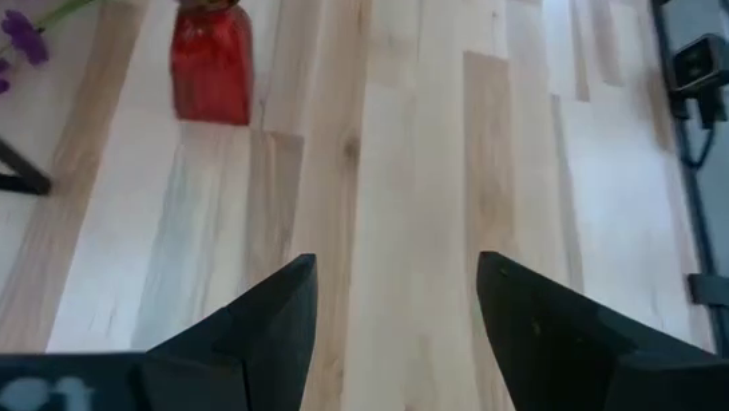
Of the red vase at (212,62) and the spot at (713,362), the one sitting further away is the red vase at (212,62).
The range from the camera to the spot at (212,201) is 30 centimetres.
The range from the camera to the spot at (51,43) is 30 centimetres.
